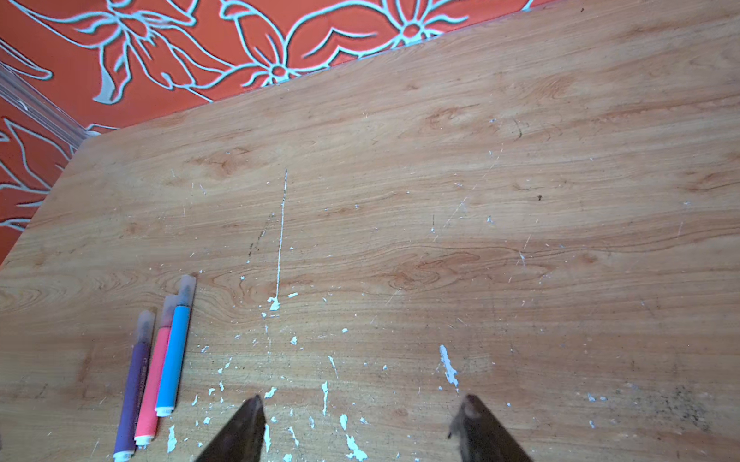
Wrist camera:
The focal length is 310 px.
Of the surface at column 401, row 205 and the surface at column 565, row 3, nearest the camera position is the surface at column 401, row 205.
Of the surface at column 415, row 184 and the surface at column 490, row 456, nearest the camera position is the surface at column 490, row 456.
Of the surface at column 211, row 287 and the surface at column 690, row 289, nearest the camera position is the surface at column 690, row 289.
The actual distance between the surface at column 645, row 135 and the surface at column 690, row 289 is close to 13.6 cm.
